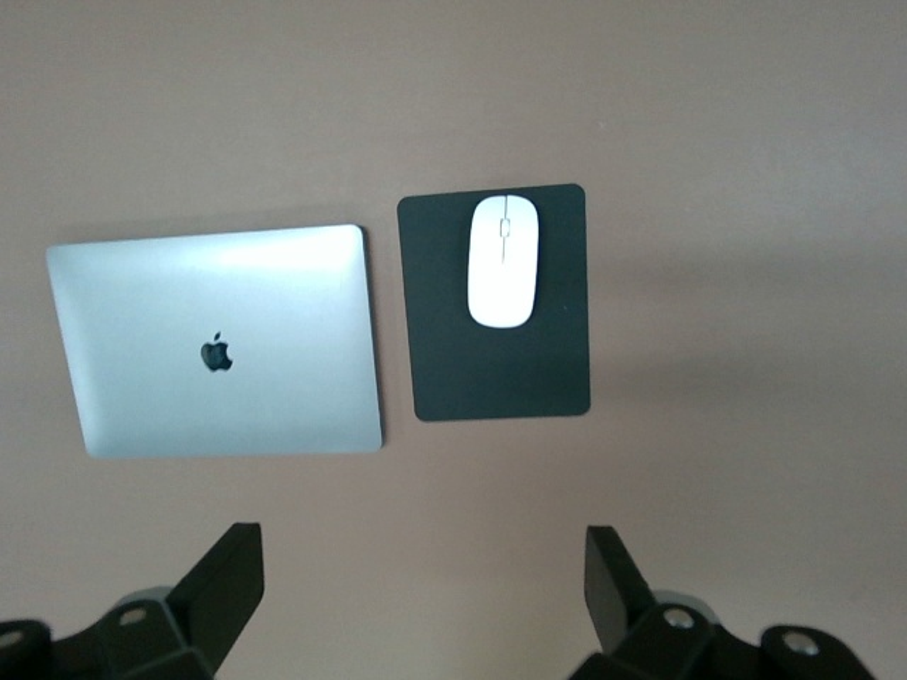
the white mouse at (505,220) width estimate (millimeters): 57
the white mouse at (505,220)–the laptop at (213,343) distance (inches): 11.6
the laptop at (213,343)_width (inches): 8.3
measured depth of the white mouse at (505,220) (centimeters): 46.0
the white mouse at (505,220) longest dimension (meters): 0.112
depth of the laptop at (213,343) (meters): 0.515
